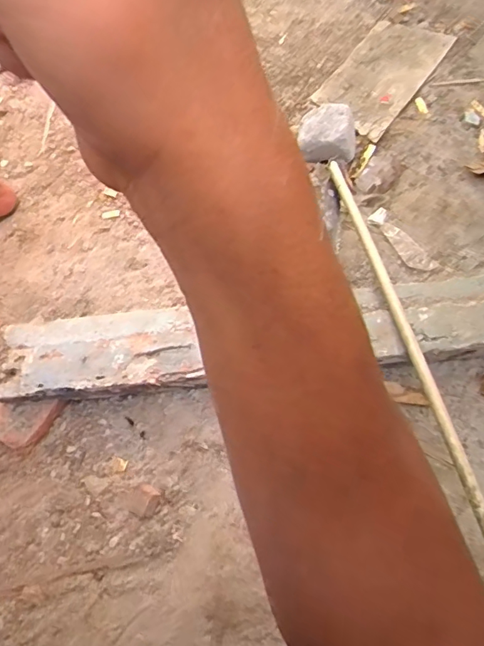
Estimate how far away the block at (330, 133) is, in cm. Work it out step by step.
Endpoints: (297, 133), (356, 133)
Physical span ≈ 11.3 cm
Apparent span = 356 − 297 = 59 px
Focal length ≈ 490 px
Distance from the camera = focal length × physical span / apparent span = 490 × 11.3 / 59 = 93.8 cm
